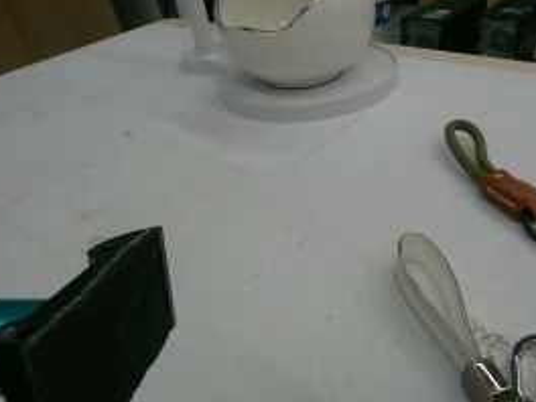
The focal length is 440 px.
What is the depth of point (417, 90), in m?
0.388
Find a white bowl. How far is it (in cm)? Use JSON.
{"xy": [295, 25], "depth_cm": 32.1}
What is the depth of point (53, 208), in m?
0.297
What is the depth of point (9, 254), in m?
0.262
